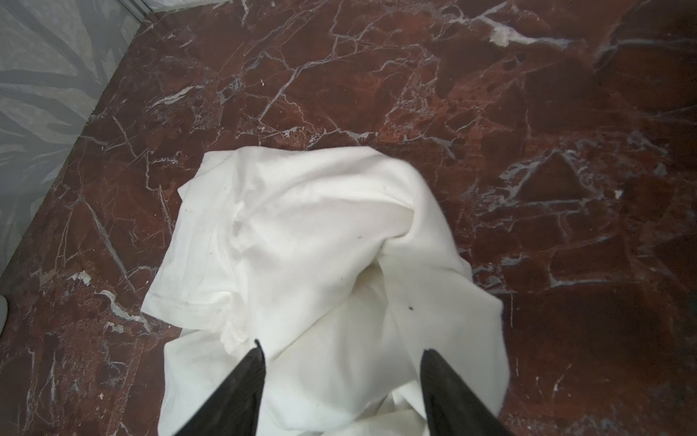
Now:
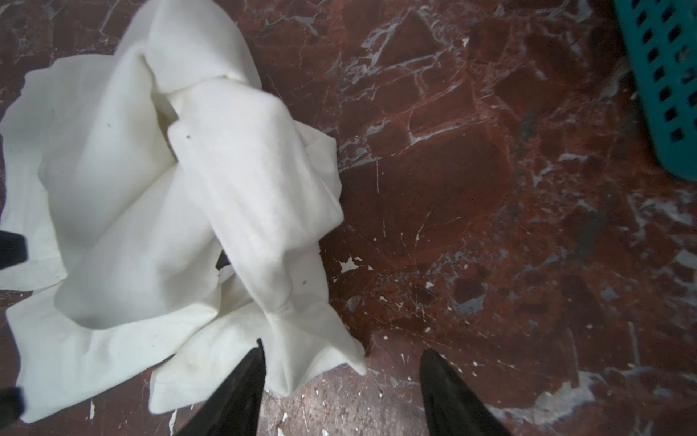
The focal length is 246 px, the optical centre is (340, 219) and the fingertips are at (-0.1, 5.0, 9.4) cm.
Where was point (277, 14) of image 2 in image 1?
[415, 132]
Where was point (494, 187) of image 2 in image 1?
[653, 358]
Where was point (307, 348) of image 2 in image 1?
out of view
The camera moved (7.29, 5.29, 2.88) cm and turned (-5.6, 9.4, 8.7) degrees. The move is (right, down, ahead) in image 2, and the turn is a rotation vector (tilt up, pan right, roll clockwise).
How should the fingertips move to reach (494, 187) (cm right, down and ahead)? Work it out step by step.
Match in image 1: (653, 358)
Lens distortion: small, but non-square pixels can throw off triangulation
Depth by eye: about 15.3 cm
Right of the camera: about 9.7 cm
Down from the camera: about -1.9 cm
From the fingertips = (right, down, depth) - fingertips = (9.7, -1.9, 15.3) - (-0.1, 5.0, 9.4) = (9.8, -6.9, 5.9) cm
If I closed now, would that point be between the fingertips? no
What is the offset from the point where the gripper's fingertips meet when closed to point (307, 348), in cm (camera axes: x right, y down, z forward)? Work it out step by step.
Match in image 1: out of view, so can't triangulate
Depth by eye: about 12.6 cm
Right of the camera: about -1.7 cm
Down from the camera: about 6.2 cm
From the fingertips = (right, down, depth) - fingertips = (-1.7, 6.2, 12.6) - (-0.1, 5.0, 9.4) = (-1.6, 1.2, 3.2) cm
If I closed now, would that point be between the fingertips? no
